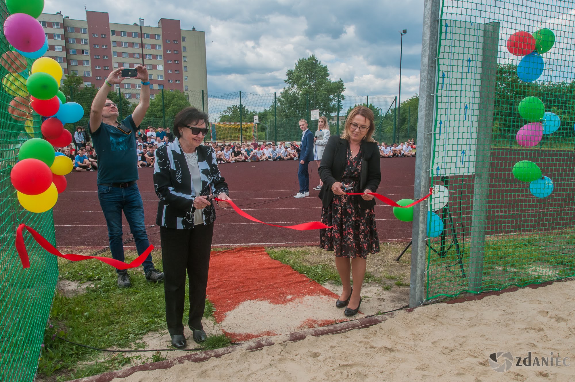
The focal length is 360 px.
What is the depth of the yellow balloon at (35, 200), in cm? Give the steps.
Edge pixels: (19, 201), (57, 192)
Actual span ≈ 24.8 cm
Apparent span = √((57 - 19)² + (201 - 192)²) = 39 px
Distance from the camera = focal length · actual span / apparent span = 360 · 24.8 / 39 = 228.9 cm
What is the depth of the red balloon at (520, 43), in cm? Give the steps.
Edge pixels: (506, 43), (535, 43)
Actual span ≈ 25.7 cm
Apparent span = 535 - 506 = 29 px
Distance from the camera = focal length · actual span / apparent span = 360 · 25.7 / 29 = 319.0 cm
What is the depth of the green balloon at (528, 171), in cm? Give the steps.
Edge pixels: (512, 171), (541, 171)
Actual span ≈ 28.8 cm
Apparent span = 541 - 512 = 29 px
Distance from the camera = focal length · actual span / apparent span = 360 · 28.8 / 29 = 357.5 cm
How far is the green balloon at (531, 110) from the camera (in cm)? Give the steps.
Edge pixels: (518, 109), (544, 109)
Actual span ≈ 24.8 cm
Apparent span = 544 - 518 = 26 px
Distance from the camera = focal length · actual span / apparent span = 360 · 24.8 / 26 = 343.4 cm
